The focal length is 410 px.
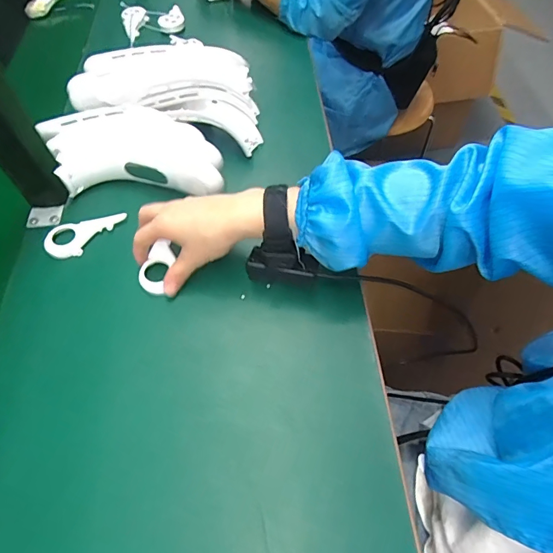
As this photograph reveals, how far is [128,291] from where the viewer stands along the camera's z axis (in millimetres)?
444

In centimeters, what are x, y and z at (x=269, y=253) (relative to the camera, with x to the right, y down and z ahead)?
(-0.6, -2.1, 38.6)

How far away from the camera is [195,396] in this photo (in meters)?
0.38

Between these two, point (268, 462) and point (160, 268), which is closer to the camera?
point (268, 462)

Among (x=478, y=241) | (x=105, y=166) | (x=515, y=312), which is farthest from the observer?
(x=515, y=312)

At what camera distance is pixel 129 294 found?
443 mm

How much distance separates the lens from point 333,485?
339 millimetres

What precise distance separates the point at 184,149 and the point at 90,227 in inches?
5.72

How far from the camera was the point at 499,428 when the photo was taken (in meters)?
0.32

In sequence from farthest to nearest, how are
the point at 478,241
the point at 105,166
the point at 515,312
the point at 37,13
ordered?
1. the point at 37,13
2. the point at 515,312
3. the point at 105,166
4. the point at 478,241

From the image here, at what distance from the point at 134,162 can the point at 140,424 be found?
0.31 m

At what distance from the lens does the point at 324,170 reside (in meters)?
0.35

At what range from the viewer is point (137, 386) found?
392 millimetres

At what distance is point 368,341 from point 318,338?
0.159 ft

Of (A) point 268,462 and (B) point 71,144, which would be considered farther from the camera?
(B) point 71,144

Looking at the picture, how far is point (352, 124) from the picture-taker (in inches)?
38.78

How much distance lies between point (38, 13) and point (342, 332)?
2.891ft

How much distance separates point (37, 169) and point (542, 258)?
51.1cm

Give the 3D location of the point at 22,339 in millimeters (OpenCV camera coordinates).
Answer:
(-260, 64, 417)

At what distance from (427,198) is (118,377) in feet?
1.07

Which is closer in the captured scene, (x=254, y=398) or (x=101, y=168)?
(x=254, y=398)

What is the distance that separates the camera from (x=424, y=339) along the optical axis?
2.335 feet

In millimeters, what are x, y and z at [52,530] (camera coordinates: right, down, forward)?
(-183, 207, 333)
